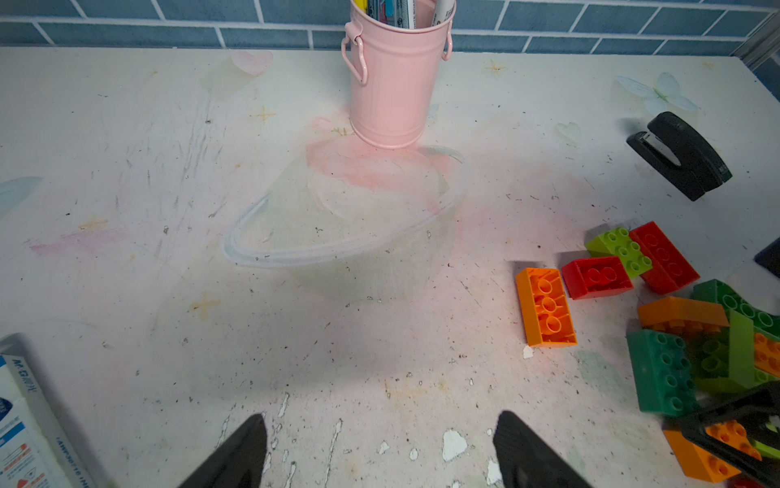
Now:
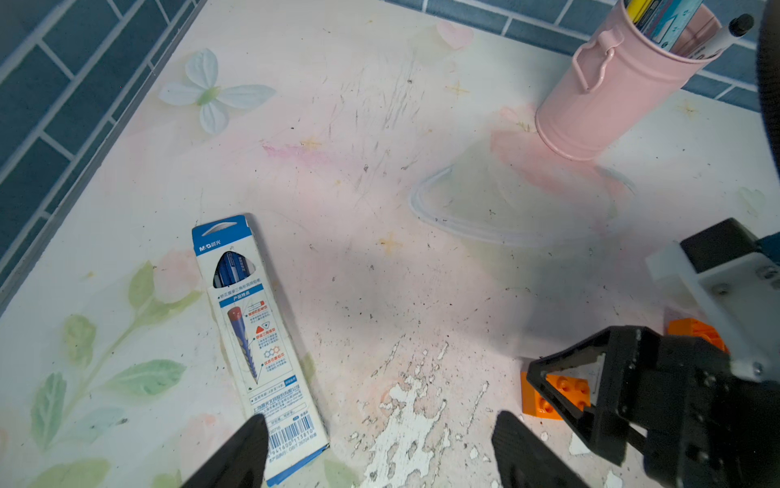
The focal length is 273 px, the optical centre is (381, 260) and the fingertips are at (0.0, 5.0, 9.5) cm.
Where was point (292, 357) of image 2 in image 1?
out of view
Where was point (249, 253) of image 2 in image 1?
[4, 387]
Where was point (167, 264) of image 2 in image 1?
out of view
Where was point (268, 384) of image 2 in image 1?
out of view
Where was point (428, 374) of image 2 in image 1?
[269, 440]
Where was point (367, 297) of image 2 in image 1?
[182, 378]
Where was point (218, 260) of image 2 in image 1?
out of view
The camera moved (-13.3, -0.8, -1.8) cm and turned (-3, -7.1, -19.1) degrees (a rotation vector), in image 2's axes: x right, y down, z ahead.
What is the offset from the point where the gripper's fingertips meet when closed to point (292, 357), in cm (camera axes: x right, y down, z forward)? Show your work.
Same point in image 1: out of view, so can't triangulate
Depth ~ 21.6 cm
Right of the camera ~ -7.0 cm
Down from the camera ~ 7.1 cm
From the fingertips = (right, down, depth) - fingertips = (-7.0, 7.1, 21.6) - (0.0, 5.0, 9.5) = (-7.0, 2.1, 12.1) cm
Between the fingers? no
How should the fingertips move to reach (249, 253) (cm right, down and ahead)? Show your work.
Same point in image 1: (4, 387)
Lens distortion: small
With the camera's turn undone = (4, 387) rotated by (3, 7.1, 19.1) degrees = (77, 249)
Parallax in x = 77 - 249 = -172 px
Pixels from centre = 77 - 381 = -304 px
Depth = (focal length * move right - pixels from centre * move ahead) / parallax = (273 * (-13.3) - (-304) * (-1.8)) / (-172) = (-3630.9 - 547.2) / (-172) = -4178.1 / (-172) = 24.3 cm
Right of the camera = (x - centre x) * depth / focal length = (249 - 381) * 24.3 / 273 = -11.7 cm
Down from the camera = (y - centre y) * depth / focal length = (253 - 260) * 24.3 / 273 = -0.6 cm
From the fingertips = (right, down, depth) - fingertips = (-11.7, -0.6, 24.3) - (0.0, 5.0, 9.5) = (-11.7, -5.6, 14.8) cm
Between the fingers? no
